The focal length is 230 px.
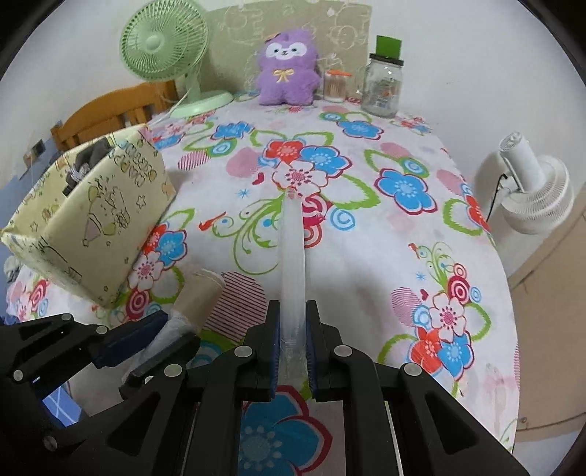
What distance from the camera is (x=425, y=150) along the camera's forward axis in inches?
12.11

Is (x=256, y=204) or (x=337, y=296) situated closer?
(x=337, y=296)

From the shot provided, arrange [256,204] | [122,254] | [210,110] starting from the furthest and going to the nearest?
[210,110]
[256,204]
[122,254]

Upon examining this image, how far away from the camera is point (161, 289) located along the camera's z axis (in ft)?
0.547

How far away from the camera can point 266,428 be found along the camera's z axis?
10.8 cm

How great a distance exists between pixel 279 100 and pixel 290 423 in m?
0.524

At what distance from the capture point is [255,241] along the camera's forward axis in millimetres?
194

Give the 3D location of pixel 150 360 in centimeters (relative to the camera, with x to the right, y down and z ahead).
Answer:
(-6.7, 5.2, 8.3)

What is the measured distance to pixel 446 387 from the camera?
113 mm

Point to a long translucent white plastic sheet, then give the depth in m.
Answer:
[292,256], 0.146 m

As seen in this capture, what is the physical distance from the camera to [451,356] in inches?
5.00

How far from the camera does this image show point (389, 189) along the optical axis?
237mm

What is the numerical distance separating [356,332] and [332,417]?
62 mm

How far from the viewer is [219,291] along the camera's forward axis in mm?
133

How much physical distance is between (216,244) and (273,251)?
5.2cm

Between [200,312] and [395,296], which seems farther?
[395,296]

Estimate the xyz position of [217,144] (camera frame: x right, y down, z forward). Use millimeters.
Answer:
(-115, -165, 310)

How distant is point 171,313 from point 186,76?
55.8 cm
